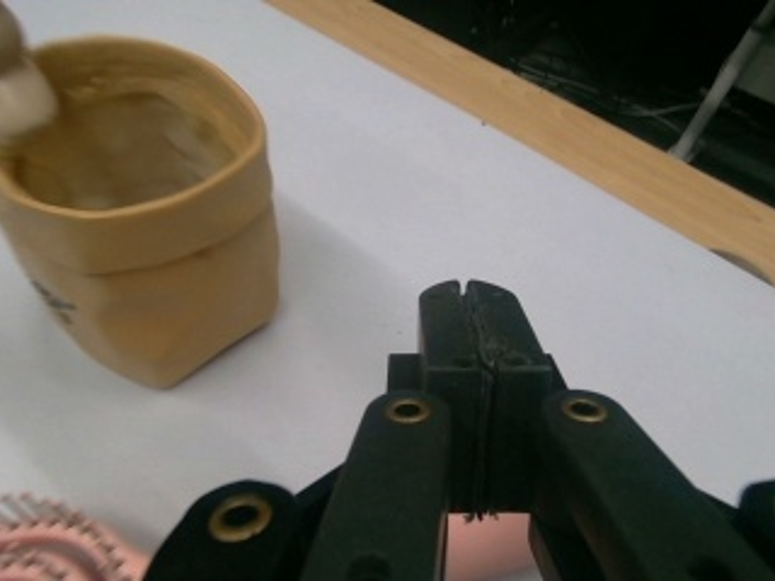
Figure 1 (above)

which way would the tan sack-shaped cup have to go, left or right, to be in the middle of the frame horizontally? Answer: right
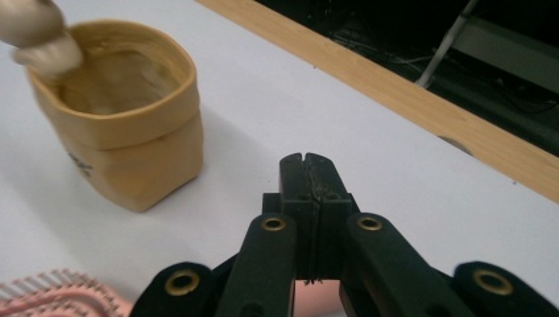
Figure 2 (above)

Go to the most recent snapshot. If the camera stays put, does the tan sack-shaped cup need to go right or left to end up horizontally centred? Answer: right
